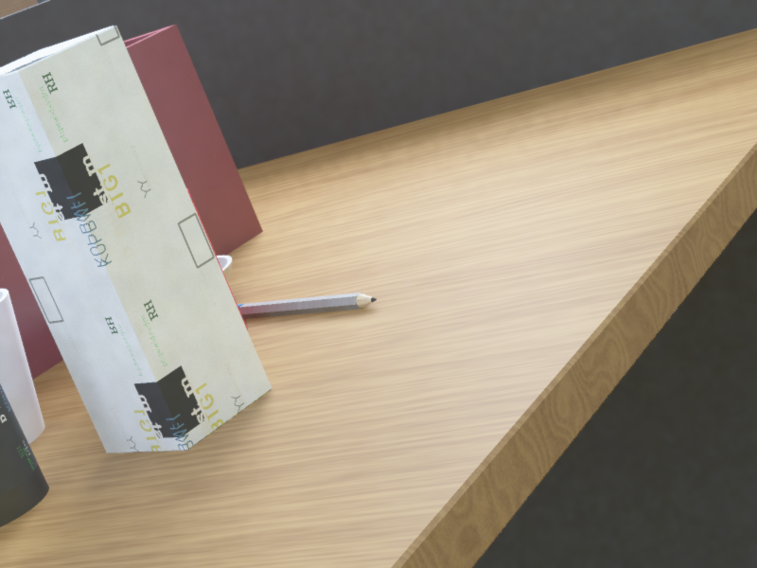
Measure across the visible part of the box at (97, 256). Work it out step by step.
Physical span ≈ 9.5 cm
Endpoints: (30, 285), (197, 214)
Span in pixels = sqrt((197 - 30)^2 + (285 - 214)^2) = 181 px
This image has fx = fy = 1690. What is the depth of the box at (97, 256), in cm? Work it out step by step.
Depth = focal length * physical span / span in pixels = 1690 * 9.5 / 181 = 88.7 cm
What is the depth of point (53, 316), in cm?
88.4
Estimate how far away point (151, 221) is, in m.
0.859
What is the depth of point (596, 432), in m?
1.543
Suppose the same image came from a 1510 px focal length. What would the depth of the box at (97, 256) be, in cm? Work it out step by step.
Depth = focal length * physical span / span in pixels = 1510 * 9.5 / 181 = 79.3 cm
